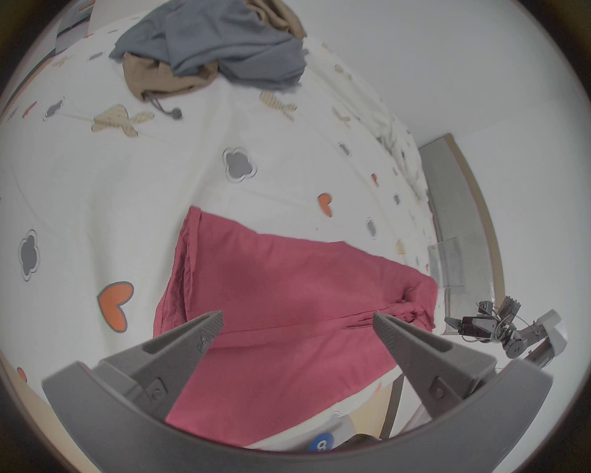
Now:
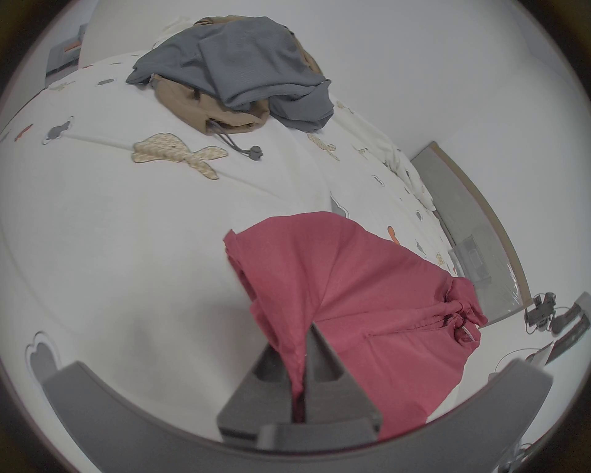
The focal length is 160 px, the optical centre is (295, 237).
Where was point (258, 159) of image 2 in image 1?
[178, 118]
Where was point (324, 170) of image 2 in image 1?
[255, 127]
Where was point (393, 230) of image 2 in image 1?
[329, 199]
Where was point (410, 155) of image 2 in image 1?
[420, 141]
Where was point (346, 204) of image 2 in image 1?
[261, 161]
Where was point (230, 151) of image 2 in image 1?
[157, 114]
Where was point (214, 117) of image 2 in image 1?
[148, 89]
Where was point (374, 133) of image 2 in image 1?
[372, 105]
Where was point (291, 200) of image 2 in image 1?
[188, 152]
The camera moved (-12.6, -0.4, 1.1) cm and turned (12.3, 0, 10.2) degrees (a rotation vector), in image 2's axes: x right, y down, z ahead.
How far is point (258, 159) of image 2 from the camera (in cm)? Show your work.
In image 1: (178, 118)
Lens distortion: too large to triangulate
Estimated depth ≈ 15.1 cm
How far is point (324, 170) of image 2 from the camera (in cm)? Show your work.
In image 1: (255, 127)
Lens distortion: too large to triangulate
Estimated depth ≈ 22.2 cm
